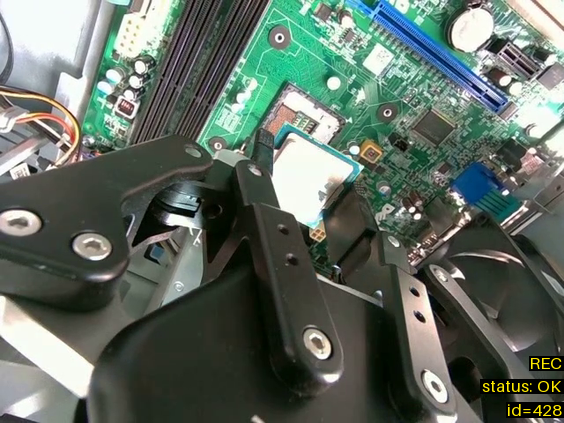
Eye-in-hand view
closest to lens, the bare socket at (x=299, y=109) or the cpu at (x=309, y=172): The cpu.
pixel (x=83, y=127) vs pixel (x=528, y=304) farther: Pixel (x=83, y=127).
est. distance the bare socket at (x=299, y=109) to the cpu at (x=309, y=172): 73 mm.
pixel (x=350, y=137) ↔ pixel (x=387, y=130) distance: 23 mm.
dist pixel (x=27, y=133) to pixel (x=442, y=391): 246 mm.
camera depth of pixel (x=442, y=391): 70 mm.
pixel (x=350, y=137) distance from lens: 215 mm.
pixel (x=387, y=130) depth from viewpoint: 210 mm.
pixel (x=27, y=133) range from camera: 208 mm.
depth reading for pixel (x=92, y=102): 211 mm.
